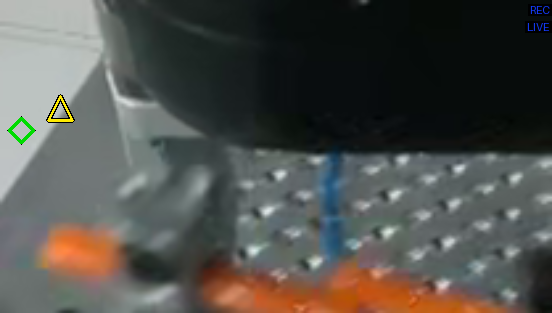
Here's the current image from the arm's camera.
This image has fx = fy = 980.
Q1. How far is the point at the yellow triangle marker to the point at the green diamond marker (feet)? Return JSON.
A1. {"estimate_ft": 0.3}

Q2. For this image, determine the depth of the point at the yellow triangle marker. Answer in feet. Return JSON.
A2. {"estimate_ft": 5.1}

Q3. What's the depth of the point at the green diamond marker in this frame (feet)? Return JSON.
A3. {"estimate_ft": 4.9}

